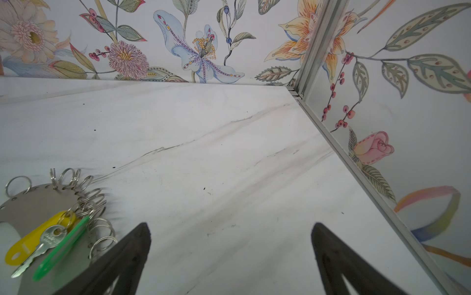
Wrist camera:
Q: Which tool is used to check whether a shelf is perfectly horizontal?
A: A spirit level
Q: Does the end effector need a leftward or rightward shift to align with the green-tagged key at (64, 247)?
A: left
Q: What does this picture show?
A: It shows a pale, marble-look surface with a grey plate edged with metal rings and holding yellow and green items and a key at the lower left, floral-patterned panels behind and to the right, and two dark gripper fingers at the bottom.
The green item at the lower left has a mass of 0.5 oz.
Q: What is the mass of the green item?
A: 0.5 oz
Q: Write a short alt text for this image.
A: A gripper over a pale, marbled surface beside metal rings and colourful key tags.
Q: I'm trying to aim at the yellow-tagged key at (38, 235) — tell me the sideways and up/down shift. Measure in inches.
A: left by 7.0, down by 2.3
